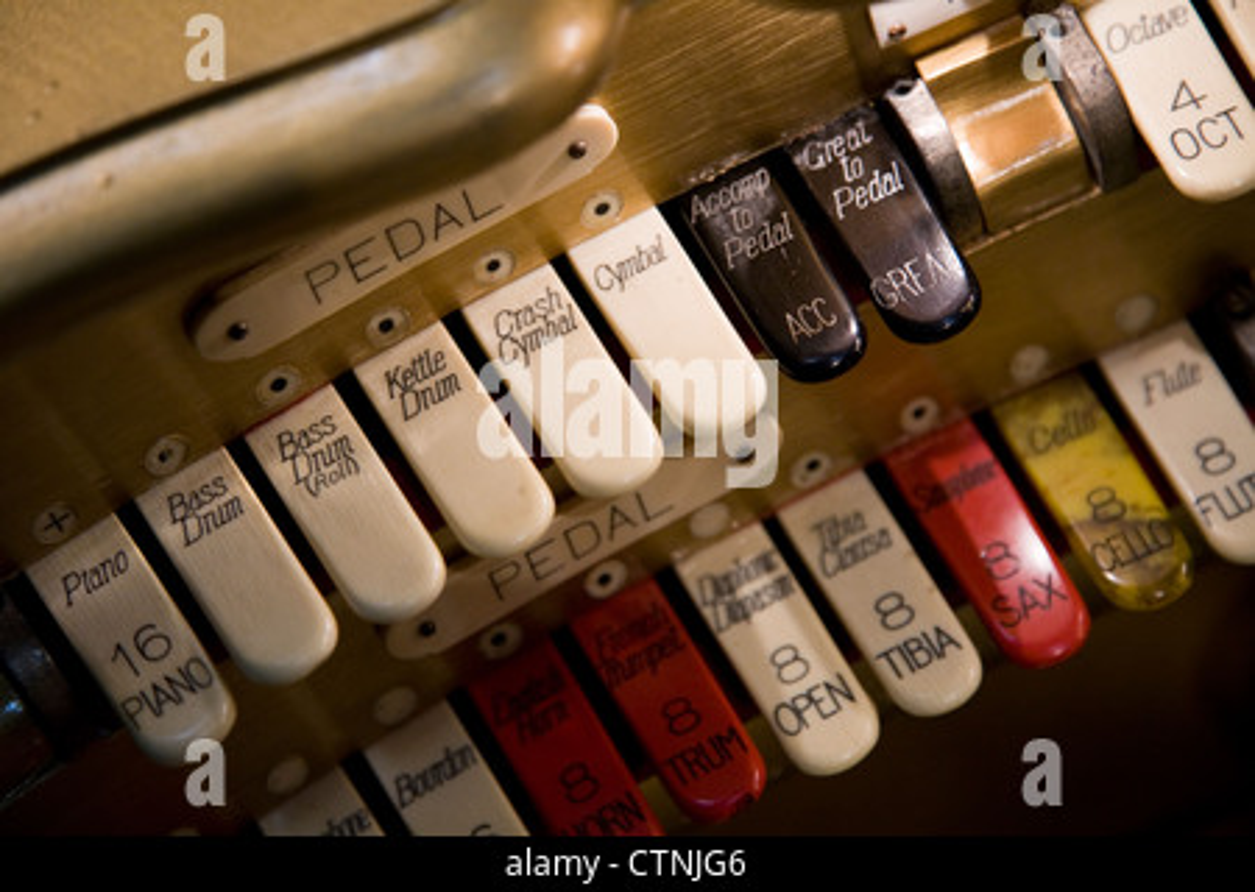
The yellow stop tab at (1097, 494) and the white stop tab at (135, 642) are 6.2 inches apart.
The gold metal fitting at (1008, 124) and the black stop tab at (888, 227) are 1.0 inches apart.
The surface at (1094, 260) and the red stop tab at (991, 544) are 1.9 inches apart.
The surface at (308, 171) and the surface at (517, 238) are 2.5 inches apart.
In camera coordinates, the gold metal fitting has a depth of 13.7 inches.
